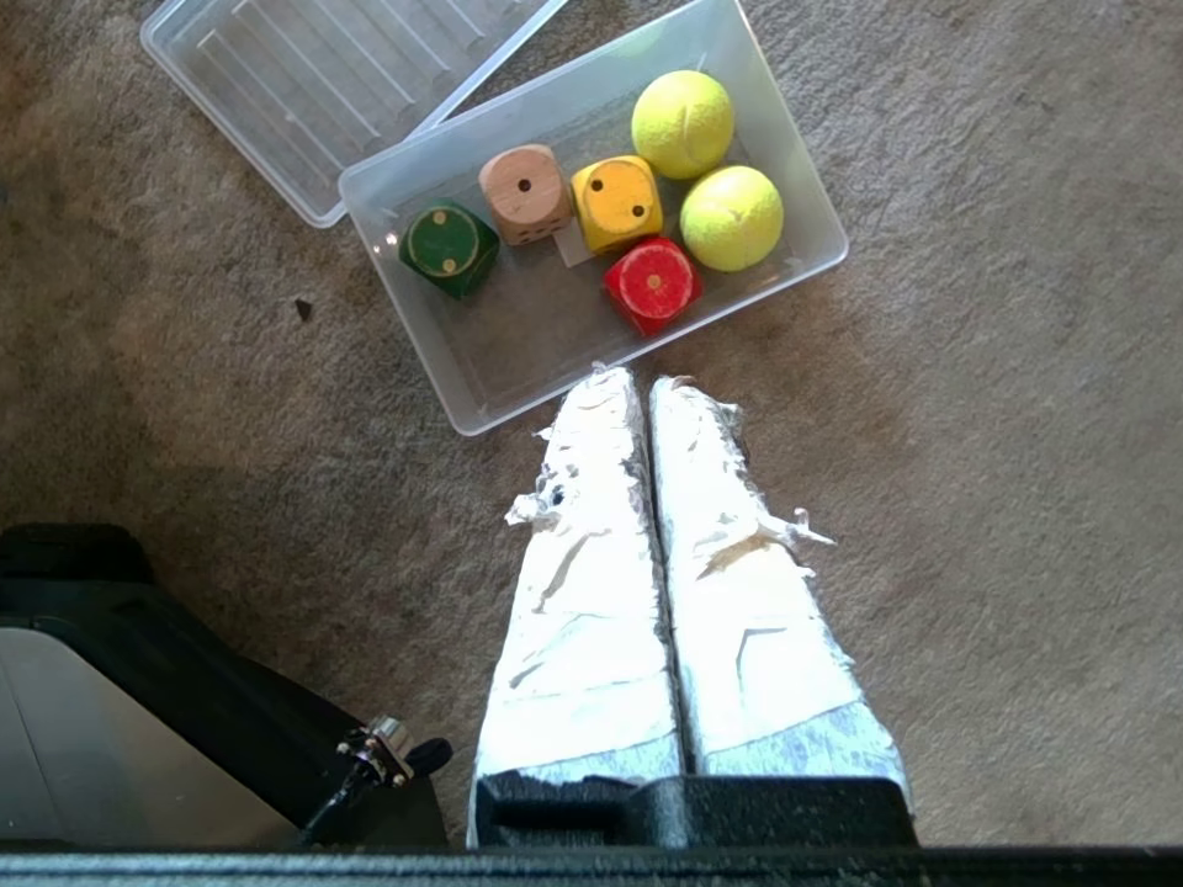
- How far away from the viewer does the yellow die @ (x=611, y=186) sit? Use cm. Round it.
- ~50 cm
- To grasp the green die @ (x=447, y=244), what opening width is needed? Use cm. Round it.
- ~6 cm
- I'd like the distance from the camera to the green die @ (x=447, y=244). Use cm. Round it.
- ~51 cm
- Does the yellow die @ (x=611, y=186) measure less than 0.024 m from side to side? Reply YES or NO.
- NO
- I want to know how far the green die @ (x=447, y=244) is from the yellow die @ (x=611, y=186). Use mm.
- ~111 mm
